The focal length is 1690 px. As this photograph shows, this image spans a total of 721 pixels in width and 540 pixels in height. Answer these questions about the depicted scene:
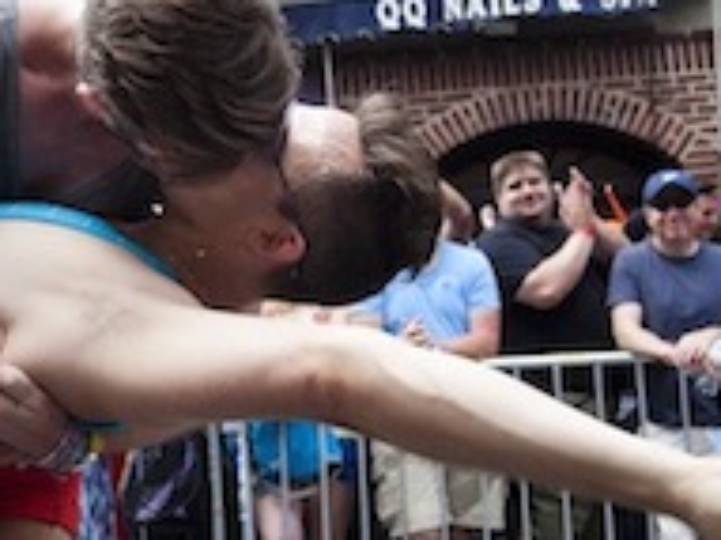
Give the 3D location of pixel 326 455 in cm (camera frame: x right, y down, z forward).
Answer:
(-13, 74, 677)

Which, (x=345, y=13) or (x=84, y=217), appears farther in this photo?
(x=345, y=13)

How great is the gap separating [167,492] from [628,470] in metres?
5.15

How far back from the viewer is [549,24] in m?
12.2

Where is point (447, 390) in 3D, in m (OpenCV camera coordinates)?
(0.09, 0.13, 1.83)

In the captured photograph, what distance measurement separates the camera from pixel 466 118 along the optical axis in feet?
40.2

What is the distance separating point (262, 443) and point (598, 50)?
6.27m

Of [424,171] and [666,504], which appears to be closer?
[666,504]

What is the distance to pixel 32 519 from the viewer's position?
9.74 feet

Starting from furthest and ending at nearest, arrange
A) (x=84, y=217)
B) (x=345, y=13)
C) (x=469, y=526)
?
(x=345, y=13) > (x=469, y=526) > (x=84, y=217)

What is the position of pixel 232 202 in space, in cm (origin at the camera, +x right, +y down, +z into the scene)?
(-17, -9, 223)

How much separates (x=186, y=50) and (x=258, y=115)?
128 millimetres

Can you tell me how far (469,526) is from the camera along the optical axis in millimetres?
6507

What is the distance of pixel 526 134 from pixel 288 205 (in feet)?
33.6

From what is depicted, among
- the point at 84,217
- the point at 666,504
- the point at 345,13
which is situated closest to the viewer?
the point at 666,504

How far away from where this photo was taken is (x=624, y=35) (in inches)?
479

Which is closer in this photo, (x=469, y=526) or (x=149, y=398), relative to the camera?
(x=149, y=398)

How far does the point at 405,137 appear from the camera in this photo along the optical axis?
2.50 meters

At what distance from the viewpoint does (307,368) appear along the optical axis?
6.11 ft

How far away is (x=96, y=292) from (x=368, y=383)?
0.37 m

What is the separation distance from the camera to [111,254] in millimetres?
2070

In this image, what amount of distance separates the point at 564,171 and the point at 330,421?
1075cm

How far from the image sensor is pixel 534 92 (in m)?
12.2
